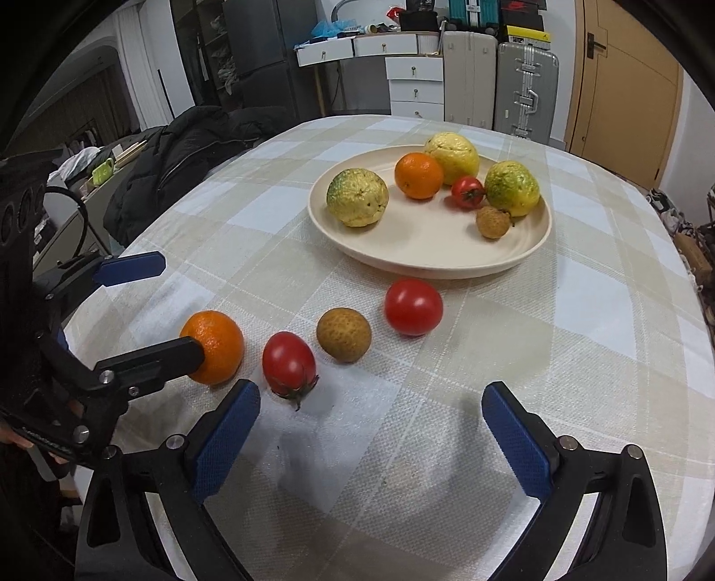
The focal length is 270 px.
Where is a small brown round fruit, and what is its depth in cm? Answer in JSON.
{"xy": [343, 331], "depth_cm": 12.7}
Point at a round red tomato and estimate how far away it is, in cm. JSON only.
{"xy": [413, 303], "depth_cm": 13.1}
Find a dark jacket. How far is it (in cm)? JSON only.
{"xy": [202, 138], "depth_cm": 52.9}
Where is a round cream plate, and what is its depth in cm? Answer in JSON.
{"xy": [430, 238], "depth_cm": 19.3}
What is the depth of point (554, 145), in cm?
141.2
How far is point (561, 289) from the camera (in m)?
0.158
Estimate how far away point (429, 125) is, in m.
0.391
